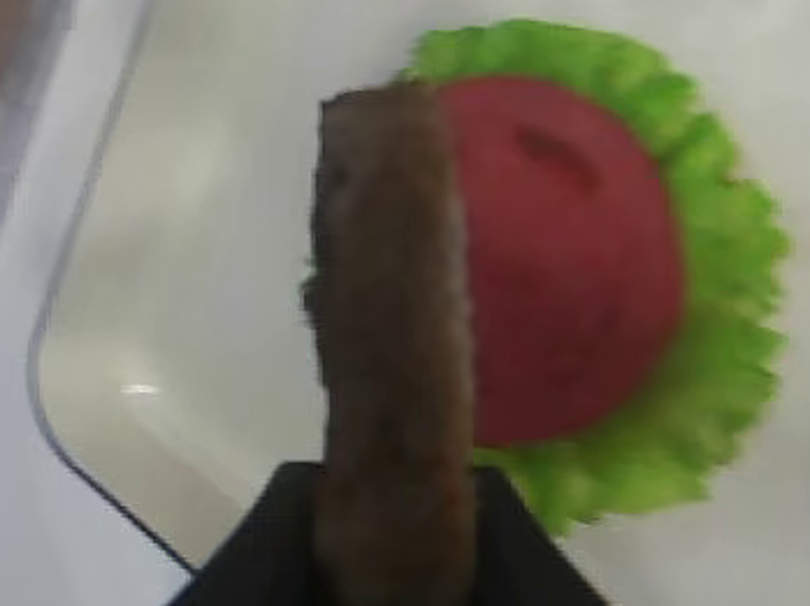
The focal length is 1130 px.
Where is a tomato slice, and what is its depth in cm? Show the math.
Pixel: (572, 233)
Edge pixels: (552, 81), (587, 425)
Size in pixels = √((587 − 552)² + (425 − 81)²) = 346 px
Physical size ≈ 7.4 cm
Distance from the camera = focal length × physical size ÷ size in pixels = 1130 × 7.4 ÷ 346 = 24.2 cm
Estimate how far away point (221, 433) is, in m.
0.33
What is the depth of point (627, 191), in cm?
23.2
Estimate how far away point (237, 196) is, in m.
0.32
